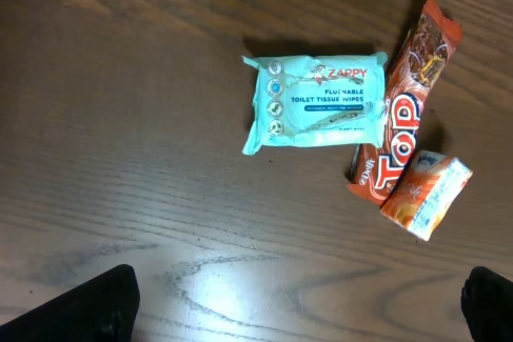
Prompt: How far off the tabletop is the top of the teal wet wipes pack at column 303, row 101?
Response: Measured up from the tabletop, the highest point of the teal wet wipes pack at column 303, row 101 is at 3.6 centimeters.

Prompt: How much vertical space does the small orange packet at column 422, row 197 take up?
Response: The small orange packet at column 422, row 197 stands 5.4 centimeters high.

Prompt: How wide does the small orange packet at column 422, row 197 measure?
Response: Edge to edge, the small orange packet at column 422, row 197 spans 4.6 centimeters.

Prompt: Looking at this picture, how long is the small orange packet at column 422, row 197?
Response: Along its longest axis, the small orange packet at column 422, row 197 measures 6.9 centimeters.

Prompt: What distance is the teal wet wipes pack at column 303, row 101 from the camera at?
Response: The z-distance from the camera to the teal wet wipes pack at column 303, row 101 is 27.2 centimeters.

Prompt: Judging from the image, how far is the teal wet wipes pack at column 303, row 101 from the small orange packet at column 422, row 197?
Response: The estimated distance from the small orange packet at column 422, row 197 to the teal wet wipes pack at column 303, row 101 is 12.7 centimeters.

